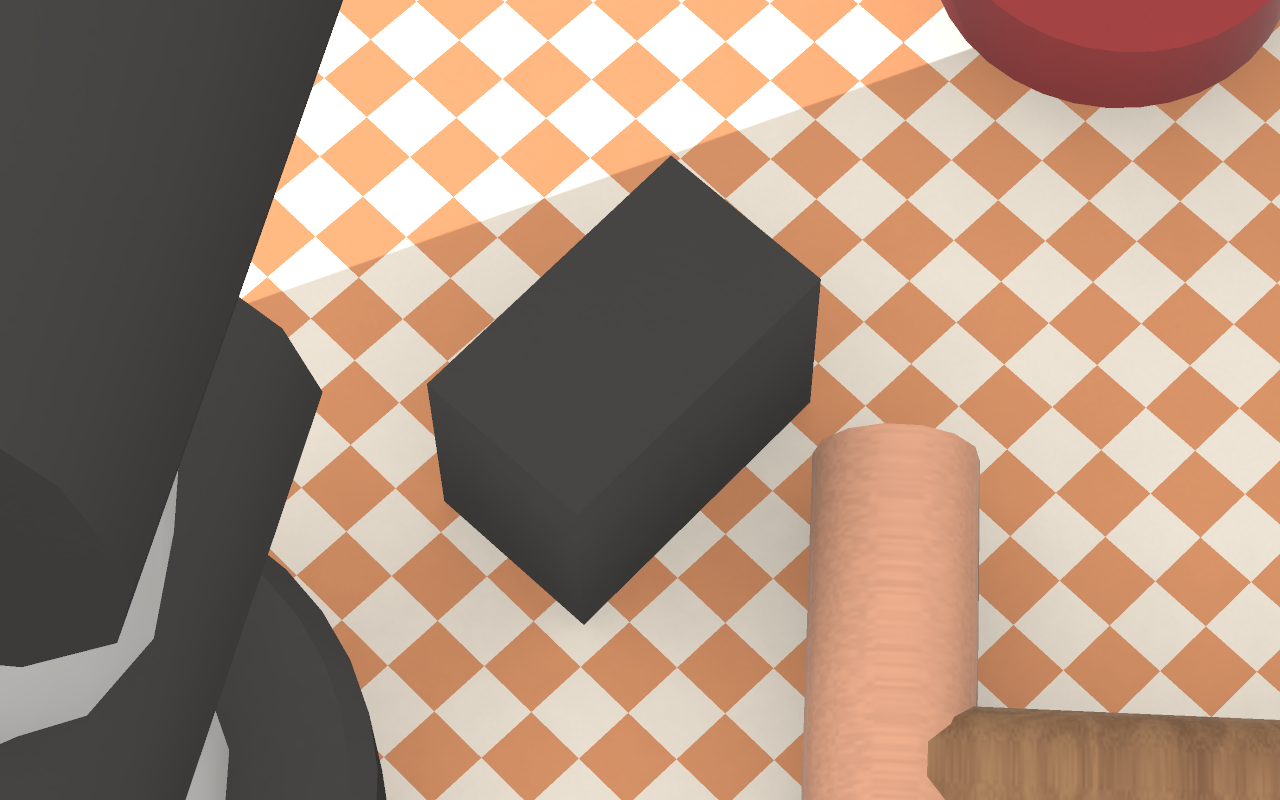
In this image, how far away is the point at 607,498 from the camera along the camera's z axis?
533 millimetres

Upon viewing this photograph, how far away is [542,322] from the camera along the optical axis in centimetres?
54.0

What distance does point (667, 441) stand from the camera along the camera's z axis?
53.7 cm

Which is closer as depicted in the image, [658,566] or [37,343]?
[37,343]

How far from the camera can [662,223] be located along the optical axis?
0.55 metres

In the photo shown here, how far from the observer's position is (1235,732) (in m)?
0.54

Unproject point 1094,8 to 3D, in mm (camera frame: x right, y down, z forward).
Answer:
(77, -66, 594)

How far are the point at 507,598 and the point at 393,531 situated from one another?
0.073 ft

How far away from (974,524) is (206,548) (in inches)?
6.20

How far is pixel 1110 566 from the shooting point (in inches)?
22.50

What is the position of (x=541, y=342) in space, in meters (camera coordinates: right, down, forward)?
(-0.015, -0.009, 0.539)

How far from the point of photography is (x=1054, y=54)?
59.6 cm

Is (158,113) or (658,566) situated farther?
(658,566)

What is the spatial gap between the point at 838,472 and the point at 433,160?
3.87 inches

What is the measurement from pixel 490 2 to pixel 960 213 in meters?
0.09

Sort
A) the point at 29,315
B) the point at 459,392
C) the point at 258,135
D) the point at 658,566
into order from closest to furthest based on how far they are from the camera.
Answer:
the point at 29,315
the point at 258,135
the point at 459,392
the point at 658,566

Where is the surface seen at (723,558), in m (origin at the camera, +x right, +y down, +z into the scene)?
(0.014, 0.026, 0.573)

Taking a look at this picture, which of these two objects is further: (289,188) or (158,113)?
(289,188)

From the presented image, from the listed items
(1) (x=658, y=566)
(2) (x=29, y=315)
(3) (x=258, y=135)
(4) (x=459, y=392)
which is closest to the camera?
(2) (x=29, y=315)

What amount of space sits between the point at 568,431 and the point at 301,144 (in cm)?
10.0

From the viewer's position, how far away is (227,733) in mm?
524

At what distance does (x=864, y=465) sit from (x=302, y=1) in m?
0.26

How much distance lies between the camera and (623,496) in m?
0.54
